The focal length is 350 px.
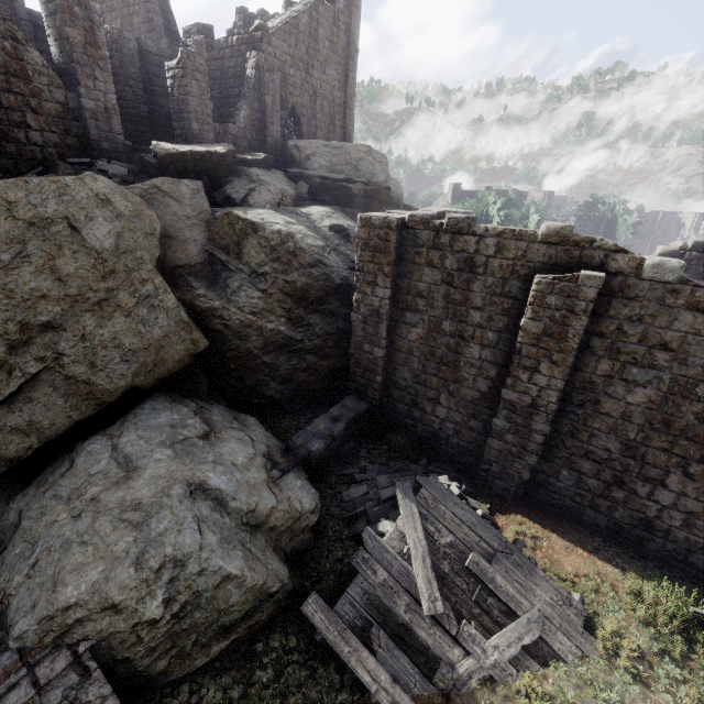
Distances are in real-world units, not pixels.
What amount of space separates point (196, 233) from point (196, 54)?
32.9 ft

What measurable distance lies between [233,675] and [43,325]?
883 centimetres

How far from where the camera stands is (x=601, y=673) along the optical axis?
259 inches

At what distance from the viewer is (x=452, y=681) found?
610 centimetres

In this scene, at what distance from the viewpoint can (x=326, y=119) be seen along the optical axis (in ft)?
84.2

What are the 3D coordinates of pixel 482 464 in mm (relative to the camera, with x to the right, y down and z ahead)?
(3955, 3421, 10680)

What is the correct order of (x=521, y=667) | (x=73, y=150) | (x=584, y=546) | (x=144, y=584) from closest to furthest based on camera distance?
(x=144, y=584) < (x=521, y=667) < (x=584, y=546) < (x=73, y=150)

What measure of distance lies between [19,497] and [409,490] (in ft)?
29.3

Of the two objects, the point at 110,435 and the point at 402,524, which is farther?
the point at 110,435

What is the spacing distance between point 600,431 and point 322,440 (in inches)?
284

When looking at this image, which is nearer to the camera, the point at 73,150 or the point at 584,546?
the point at 584,546

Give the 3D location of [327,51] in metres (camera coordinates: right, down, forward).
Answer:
(-1.68, -20.46, 23.94)

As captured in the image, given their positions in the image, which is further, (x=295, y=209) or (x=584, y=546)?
(x=295, y=209)

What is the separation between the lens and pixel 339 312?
13.0 meters

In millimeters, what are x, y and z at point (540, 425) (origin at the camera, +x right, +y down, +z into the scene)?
(4953, 1921, 9242)

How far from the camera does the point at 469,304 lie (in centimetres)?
967

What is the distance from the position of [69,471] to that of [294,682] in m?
6.61

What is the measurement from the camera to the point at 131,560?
5949 mm

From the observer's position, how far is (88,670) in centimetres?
511

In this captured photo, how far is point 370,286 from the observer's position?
35.7 feet

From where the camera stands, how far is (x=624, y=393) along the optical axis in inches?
328

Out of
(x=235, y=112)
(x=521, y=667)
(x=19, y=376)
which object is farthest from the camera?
(x=235, y=112)

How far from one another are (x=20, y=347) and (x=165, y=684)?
7.89 metres
